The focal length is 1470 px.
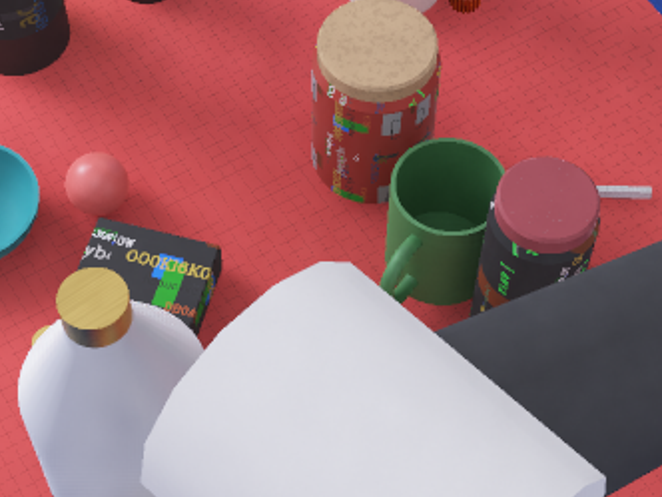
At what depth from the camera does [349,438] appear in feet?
1.066

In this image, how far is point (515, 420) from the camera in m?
0.339

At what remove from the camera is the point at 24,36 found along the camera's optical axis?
1037mm

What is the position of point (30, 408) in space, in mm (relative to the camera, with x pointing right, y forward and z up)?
(-134, 663, -72)

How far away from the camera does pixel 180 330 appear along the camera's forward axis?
0.679 m

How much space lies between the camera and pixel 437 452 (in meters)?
0.323

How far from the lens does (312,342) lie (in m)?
0.337

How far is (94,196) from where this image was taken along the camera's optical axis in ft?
3.196

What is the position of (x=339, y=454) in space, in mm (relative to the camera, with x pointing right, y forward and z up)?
(2, 324, -45)

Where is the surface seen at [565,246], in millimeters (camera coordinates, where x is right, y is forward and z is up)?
(131, 823, 1)

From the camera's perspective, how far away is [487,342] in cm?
36.9

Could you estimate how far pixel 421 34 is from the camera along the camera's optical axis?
3.045ft
